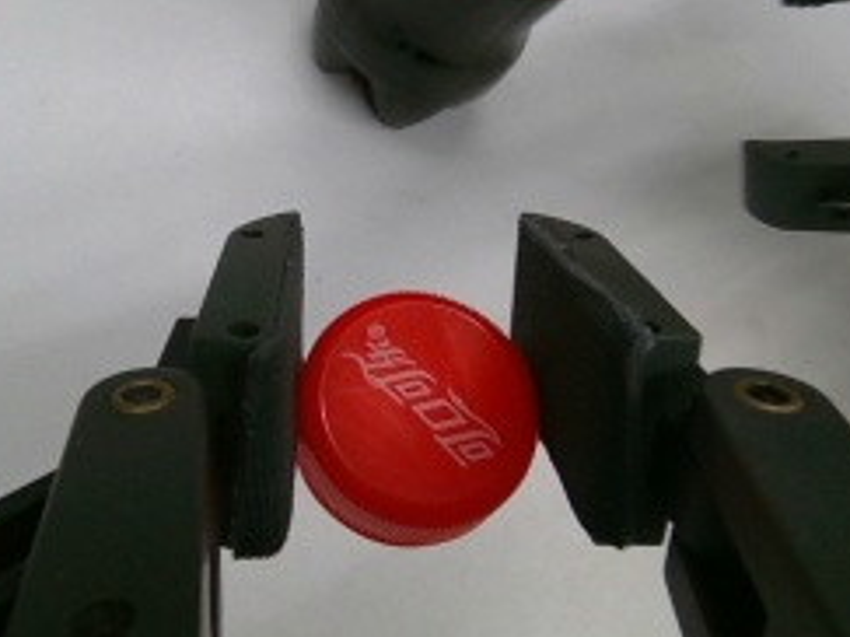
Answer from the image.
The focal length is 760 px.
The estimated width of the red cap is 2.8 centimetres.
